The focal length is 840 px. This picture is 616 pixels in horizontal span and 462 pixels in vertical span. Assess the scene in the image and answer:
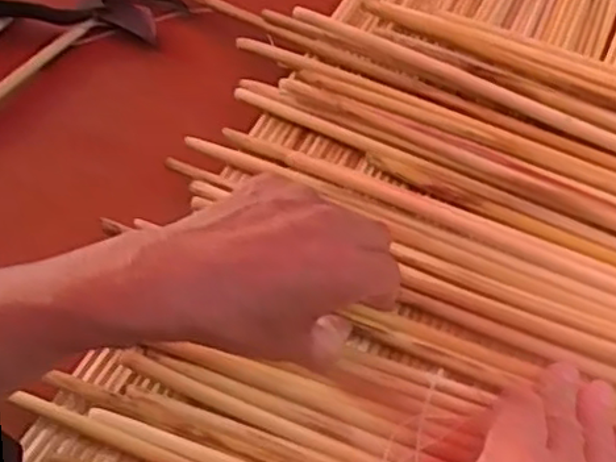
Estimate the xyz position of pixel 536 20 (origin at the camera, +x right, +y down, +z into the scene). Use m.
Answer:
(0.177, -0.164, 0.646)

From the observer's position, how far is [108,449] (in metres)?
0.426

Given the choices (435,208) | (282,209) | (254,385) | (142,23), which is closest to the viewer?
(282,209)

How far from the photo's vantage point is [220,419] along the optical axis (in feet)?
1.402

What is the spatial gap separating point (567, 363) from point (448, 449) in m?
0.077

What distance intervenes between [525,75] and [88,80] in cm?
31.9

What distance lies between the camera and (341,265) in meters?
0.392

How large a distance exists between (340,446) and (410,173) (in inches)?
7.24

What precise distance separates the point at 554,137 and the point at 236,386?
0.250 meters

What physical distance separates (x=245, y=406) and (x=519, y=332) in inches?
5.86

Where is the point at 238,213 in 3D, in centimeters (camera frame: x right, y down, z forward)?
(-3.2, -0.8, 39.1)

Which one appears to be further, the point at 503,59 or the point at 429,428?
the point at 503,59

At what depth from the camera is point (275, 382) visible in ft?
1.428

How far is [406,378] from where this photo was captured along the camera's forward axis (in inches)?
17.01

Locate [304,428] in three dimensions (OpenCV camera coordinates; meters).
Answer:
(-0.002, 0.098, 0.420)

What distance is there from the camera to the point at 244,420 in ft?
1.399

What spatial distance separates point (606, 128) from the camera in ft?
1.702

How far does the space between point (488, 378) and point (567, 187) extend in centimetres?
13.5

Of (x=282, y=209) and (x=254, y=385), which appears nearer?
(x=282, y=209)

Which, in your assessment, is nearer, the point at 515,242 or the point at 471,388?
the point at 471,388

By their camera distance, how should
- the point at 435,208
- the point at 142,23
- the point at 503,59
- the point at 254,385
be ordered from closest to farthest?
the point at 254,385
the point at 435,208
the point at 503,59
the point at 142,23

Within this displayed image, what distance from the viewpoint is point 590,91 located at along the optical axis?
1.738 feet

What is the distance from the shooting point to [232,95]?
57.1cm
